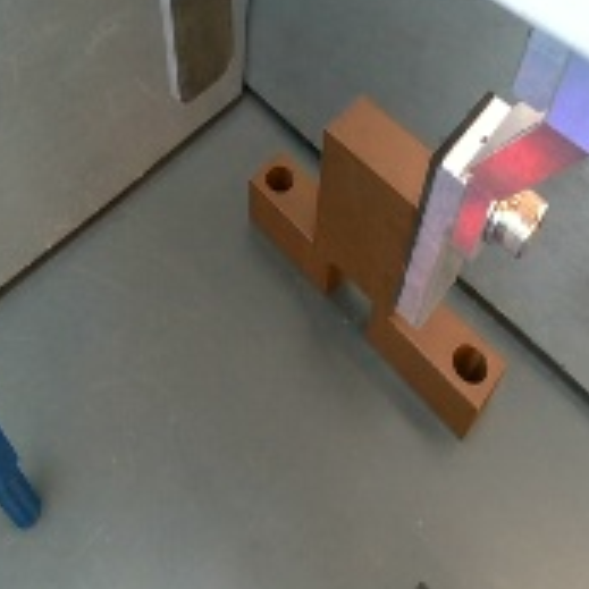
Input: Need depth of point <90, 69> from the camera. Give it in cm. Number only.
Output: 35.9
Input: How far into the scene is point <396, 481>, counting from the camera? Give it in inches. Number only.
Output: 11.8
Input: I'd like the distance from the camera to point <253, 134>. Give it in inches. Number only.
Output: 16.5
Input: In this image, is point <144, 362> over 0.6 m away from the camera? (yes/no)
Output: No
